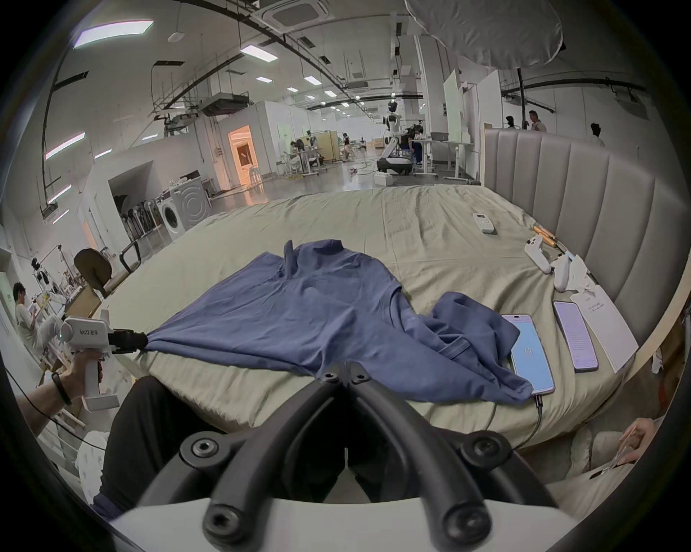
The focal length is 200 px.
Input: What is the depth value of the spot at pixel column 344, row 286, in feet?
Output: That's 1.3 ft.
Input: Is the spot at pixel column 321, row 125 less than 43 ft out from the lens? True or false?
Output: true
Input: camera to the spot at pixel column 287, row 218 longer than camera to the spot at pixel column 371, row 134? True or false?
Output: false
Input: Which object has the greater depth, the spot at pixel column 424, row 226 or the spot at pixel column 261, row 119?
Output: The spot at pixel column 261, row 119, by depth.
Input: How far does the camera sit from the spot at pixel column 184, row 172, in feet?
Output: Its depth is about 17.1 ft.
Input: distance the spot at pixel column 184, row 172 and the spot at pixel column 371, row 134
I need it in feet.
Output: Somewhere around 22.3 ft.
Input: Measure the straight-line distance from the spot at pixel column 424, row 226 to the spot at pixel column 261, row 119. I need it in feet.
Output: roughly 25.3 ft
Input: Kindly provide the distance between the spot at pixel column 287, row 218 and the spot at pixel column 321, row 125. I need it in feet.
Output: Around 24.1 ft.
